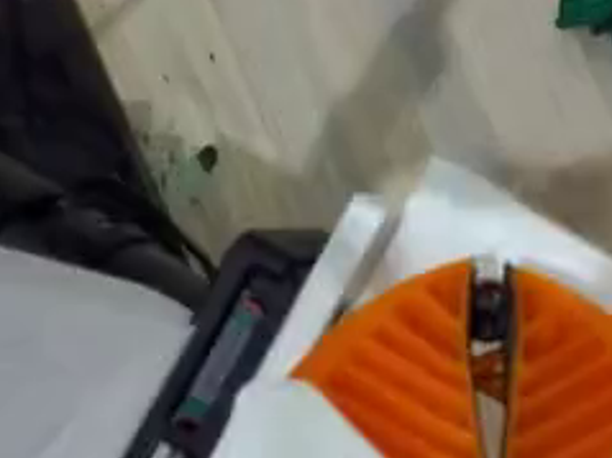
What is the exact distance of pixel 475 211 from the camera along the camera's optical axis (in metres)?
0.20

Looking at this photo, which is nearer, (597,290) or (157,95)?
(597,290)

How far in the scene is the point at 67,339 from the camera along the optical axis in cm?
20.6

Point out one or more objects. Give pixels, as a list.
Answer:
- thin dark screw [487, 326]

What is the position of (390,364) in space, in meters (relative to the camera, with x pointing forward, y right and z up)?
(0.143, 0.013, -0.021)

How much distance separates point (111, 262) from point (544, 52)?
0.658 feet

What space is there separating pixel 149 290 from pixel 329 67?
7.84 inches

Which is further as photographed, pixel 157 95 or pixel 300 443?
pixel 157 95

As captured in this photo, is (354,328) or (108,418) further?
(108,418)

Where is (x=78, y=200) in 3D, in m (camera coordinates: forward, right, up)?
(0.272, -0.061, 0.007)

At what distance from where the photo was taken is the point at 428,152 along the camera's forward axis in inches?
15.19

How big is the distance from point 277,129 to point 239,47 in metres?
0.04

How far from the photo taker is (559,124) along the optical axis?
36.4cm

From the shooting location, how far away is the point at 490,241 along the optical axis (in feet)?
0.65

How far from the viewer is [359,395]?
137 millimetres

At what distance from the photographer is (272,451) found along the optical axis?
0.12 meters

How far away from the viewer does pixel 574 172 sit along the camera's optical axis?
14.26 inches

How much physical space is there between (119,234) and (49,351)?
0.179 ft
